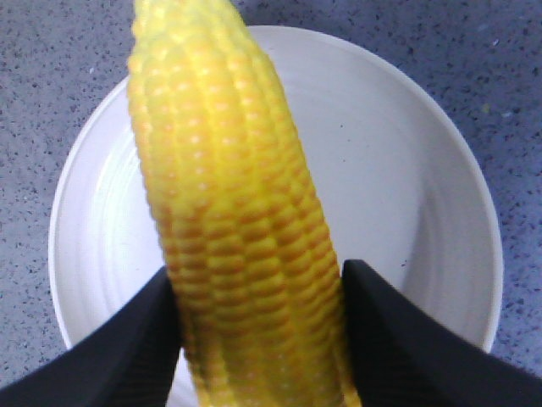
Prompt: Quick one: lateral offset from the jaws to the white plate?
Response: 5.5 cm to the right.

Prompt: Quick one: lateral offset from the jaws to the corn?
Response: 0.6 cm to the left.

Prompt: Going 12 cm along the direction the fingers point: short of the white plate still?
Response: No.

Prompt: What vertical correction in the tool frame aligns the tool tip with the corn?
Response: 3.2 cm up.

